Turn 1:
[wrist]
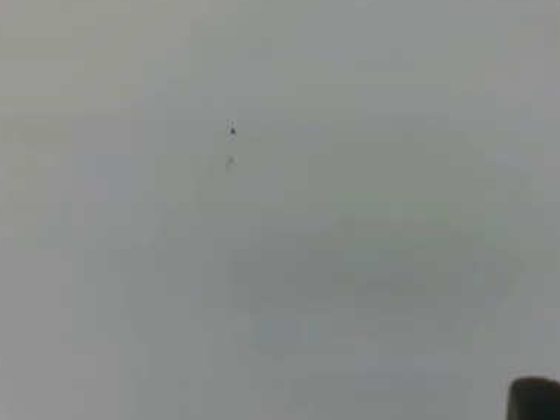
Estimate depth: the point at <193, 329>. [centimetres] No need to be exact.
50
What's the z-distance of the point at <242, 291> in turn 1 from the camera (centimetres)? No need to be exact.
50
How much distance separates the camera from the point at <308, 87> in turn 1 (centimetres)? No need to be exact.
56
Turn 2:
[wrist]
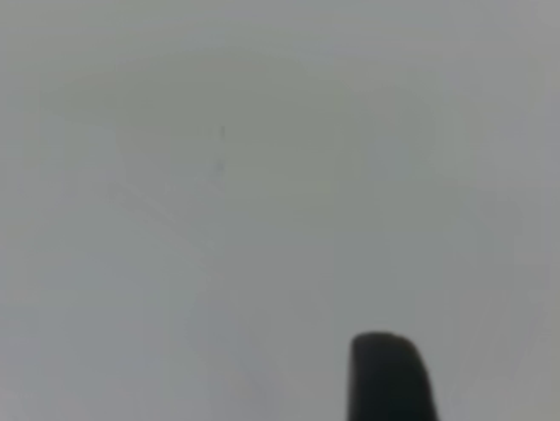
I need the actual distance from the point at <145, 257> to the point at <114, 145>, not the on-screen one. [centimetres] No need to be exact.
7
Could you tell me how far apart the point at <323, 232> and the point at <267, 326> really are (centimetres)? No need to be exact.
5
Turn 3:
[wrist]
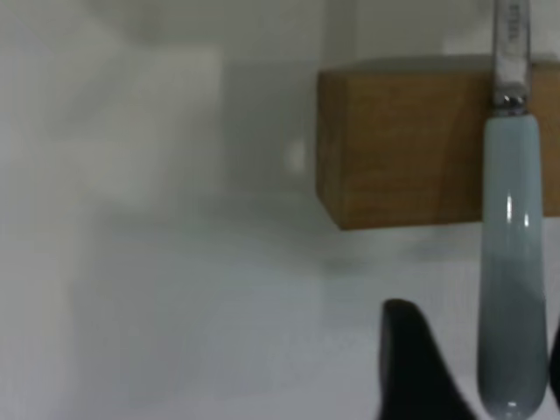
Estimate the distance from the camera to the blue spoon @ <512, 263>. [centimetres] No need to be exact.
10
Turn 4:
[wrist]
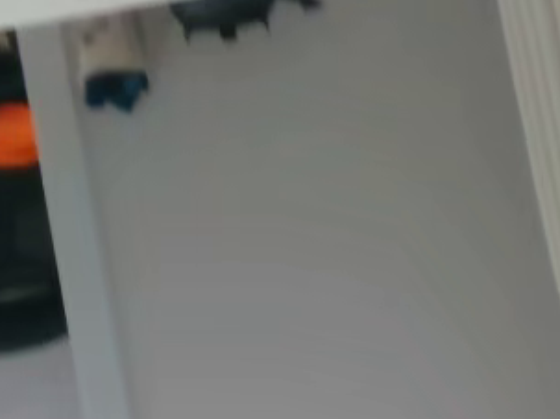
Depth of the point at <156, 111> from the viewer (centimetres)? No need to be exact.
159
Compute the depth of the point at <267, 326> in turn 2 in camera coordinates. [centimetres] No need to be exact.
50
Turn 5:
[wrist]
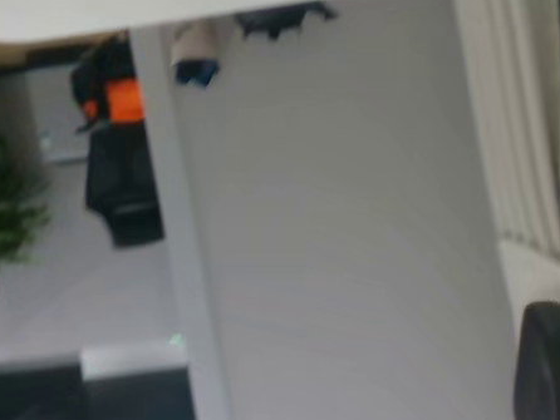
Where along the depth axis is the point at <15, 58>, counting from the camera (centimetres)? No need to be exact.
464
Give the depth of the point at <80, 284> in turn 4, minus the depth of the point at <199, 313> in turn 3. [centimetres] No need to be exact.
151
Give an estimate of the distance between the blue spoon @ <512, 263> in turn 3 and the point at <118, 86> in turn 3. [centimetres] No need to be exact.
10
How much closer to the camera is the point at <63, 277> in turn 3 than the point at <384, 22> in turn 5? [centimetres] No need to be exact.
136
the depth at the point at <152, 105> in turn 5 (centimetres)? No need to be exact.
164
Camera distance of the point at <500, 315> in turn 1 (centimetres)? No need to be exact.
48
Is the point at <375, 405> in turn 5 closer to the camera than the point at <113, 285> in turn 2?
no
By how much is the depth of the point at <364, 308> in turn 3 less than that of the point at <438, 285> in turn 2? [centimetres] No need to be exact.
35
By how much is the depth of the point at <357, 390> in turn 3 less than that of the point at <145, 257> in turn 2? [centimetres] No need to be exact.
36
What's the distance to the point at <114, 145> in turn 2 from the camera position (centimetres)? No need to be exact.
55
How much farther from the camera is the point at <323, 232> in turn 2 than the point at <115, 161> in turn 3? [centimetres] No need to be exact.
38
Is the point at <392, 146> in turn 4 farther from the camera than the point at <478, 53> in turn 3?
yes
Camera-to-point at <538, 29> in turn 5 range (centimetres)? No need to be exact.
113
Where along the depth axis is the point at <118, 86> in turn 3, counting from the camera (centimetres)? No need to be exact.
13
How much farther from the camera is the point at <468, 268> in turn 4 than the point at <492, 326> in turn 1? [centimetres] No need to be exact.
109
